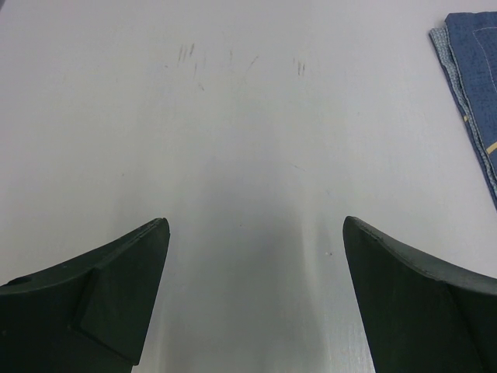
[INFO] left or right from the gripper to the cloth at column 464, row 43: right
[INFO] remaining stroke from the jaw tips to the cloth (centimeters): 16.9
